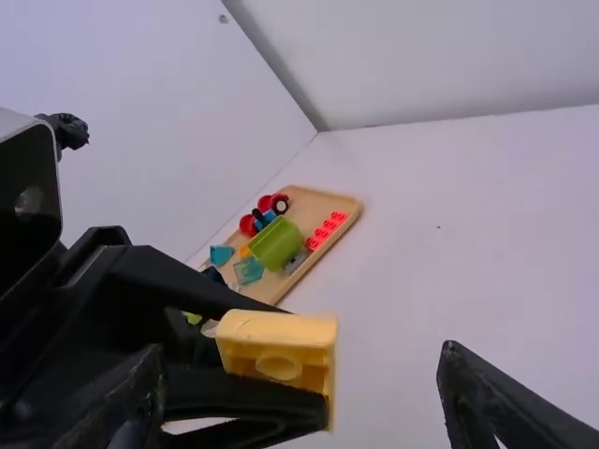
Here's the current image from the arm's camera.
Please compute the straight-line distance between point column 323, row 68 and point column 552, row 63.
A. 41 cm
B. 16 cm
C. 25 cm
A.
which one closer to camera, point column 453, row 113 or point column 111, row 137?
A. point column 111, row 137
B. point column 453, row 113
B.
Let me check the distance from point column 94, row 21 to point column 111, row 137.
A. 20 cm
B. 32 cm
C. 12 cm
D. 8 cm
A.
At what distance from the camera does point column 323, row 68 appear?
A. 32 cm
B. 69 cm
B.
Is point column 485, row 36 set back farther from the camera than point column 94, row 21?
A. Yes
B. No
B.
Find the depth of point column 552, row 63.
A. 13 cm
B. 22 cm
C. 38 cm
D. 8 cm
C.
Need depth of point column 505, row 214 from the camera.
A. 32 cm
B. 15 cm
A.
